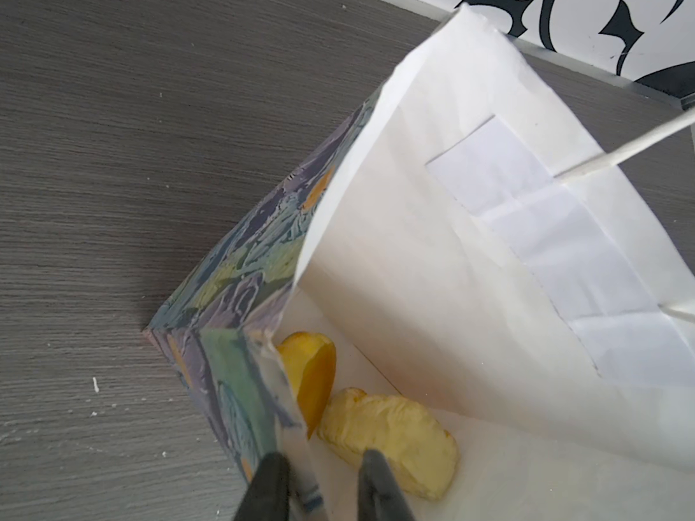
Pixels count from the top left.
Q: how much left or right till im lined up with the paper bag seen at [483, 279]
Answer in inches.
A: Maybe 3.1 in right.
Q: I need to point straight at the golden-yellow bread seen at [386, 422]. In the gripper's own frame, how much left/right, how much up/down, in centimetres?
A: The gripper should go 4.4 cm right and 10.9 cm down.
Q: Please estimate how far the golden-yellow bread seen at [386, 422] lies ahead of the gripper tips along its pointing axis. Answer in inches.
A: 4.4 in more.
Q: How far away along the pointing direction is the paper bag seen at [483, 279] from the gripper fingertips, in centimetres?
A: Still 10.4 cm.
